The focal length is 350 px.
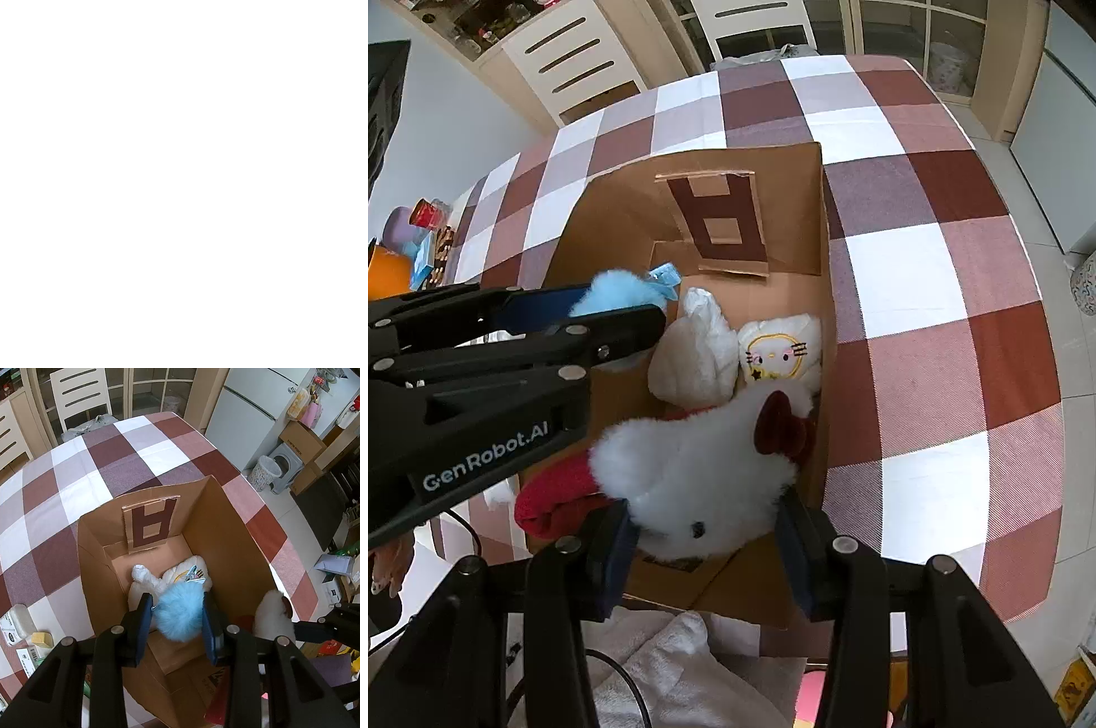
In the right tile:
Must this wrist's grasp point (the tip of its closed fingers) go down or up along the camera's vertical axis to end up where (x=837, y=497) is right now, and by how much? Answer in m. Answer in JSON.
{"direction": "down", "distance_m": 0.060}

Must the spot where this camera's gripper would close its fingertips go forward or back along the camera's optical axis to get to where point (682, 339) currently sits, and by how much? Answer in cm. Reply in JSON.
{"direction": "forward", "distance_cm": 12.7}

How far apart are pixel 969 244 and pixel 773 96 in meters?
0.296

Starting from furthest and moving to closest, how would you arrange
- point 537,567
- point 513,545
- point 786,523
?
point 513,545
point 786,523
point 537,567

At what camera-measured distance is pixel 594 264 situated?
22.2 centimetres

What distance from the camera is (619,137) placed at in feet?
1.227

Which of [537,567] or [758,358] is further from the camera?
[758,358]

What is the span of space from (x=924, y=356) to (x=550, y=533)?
0.281 m

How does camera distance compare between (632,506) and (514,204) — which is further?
(514,204)

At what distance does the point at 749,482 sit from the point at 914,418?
204 millimetres

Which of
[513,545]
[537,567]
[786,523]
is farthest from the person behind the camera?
[513,545]

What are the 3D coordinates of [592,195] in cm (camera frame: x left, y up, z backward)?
(9.4, 11.9, -20.5)

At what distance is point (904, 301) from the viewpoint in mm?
266

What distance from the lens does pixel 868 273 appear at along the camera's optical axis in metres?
0.277

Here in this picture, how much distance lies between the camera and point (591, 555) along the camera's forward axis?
0.220ft

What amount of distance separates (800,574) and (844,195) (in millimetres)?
326

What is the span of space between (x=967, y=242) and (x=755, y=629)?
1.356 feet

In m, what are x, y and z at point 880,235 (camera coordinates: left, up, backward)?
(-0.137, 0.120, -0.281)

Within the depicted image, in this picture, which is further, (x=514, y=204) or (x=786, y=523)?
(x=514, y=204)

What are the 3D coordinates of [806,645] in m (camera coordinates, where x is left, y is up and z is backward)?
(-0.073, -0.250, -0.226)

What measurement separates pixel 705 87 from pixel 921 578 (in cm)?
54.3

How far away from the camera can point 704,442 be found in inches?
3.89

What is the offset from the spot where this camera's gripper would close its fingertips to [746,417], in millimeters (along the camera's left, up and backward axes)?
(-12, 27, 22)

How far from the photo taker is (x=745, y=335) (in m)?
0.260

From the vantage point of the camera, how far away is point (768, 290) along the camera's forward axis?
0.281 metres

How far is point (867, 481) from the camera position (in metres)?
0.245

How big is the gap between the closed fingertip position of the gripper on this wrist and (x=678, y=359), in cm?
13.8
